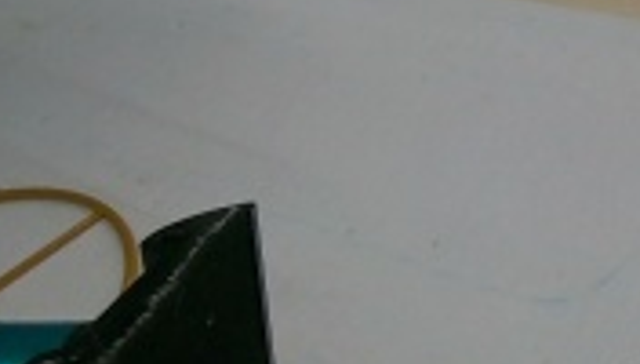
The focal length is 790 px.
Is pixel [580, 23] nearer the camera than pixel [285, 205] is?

no

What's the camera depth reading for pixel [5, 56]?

0.529 m

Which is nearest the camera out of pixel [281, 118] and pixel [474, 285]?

pixel [474, 285]

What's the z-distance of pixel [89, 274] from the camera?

0.356 m

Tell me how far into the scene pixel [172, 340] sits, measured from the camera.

0.079 m

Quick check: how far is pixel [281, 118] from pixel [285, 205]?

0.067 m

